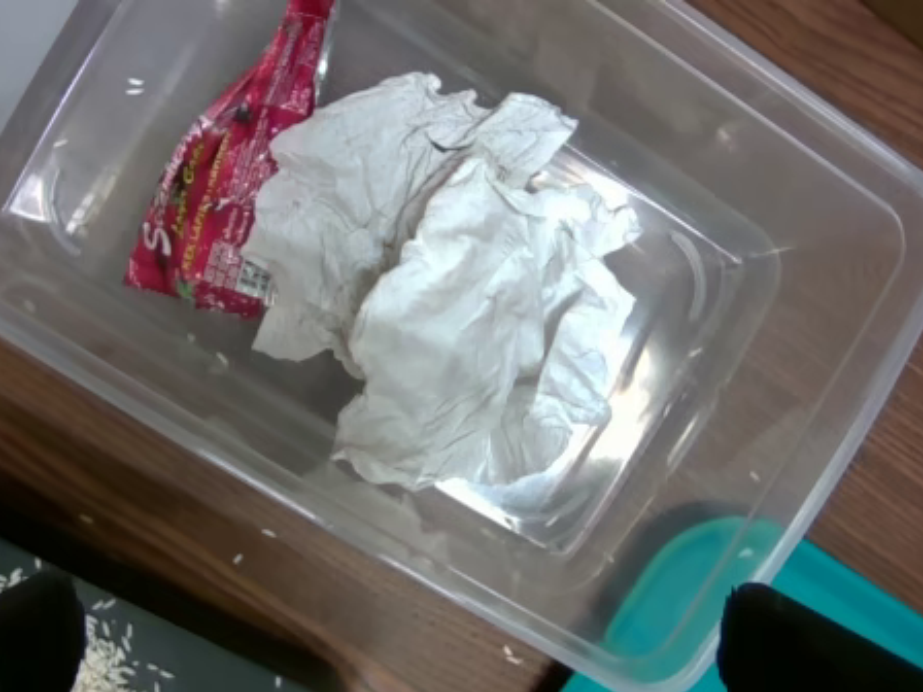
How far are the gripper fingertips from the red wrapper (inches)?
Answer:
8.1
